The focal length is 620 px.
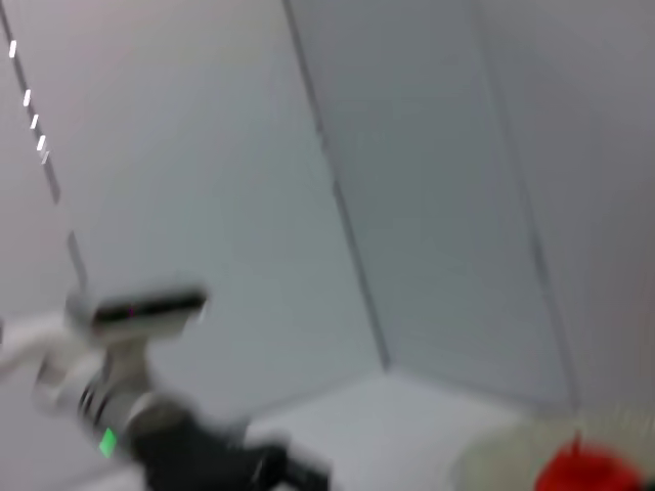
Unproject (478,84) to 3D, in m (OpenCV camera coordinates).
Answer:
(0.151, -0.170, 0.651)

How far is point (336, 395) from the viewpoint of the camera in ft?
3.160

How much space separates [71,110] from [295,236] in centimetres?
35.8

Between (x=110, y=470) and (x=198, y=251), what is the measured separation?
323mm

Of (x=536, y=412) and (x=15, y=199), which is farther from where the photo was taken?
(x=15, y=199)

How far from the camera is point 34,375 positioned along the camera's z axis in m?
0.824

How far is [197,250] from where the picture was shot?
90.3 cm

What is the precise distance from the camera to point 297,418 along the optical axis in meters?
0.899

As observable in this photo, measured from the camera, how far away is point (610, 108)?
1.712 ft

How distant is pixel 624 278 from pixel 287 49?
0.619 metres

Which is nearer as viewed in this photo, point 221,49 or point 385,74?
point 385,74

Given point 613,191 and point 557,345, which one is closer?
point 613,191

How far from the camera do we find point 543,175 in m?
0.605

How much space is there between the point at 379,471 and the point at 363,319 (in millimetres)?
354

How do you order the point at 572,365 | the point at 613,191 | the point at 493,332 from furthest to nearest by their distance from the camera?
1. the point at 493,332
2. the point at 572,365
3. the point at 613,191

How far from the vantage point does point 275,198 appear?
37.35 inches

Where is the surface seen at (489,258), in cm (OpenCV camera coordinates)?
(17.8, 1.3, 71.0)

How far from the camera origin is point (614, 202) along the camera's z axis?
54.2cm

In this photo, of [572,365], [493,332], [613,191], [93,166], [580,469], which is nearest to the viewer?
[580,469]

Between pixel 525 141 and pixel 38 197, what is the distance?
2.024ft

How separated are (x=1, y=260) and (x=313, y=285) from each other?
0.432 m

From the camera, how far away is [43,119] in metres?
0.828

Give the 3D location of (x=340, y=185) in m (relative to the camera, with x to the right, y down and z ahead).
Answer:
(0.010, -0.097, 0.976)
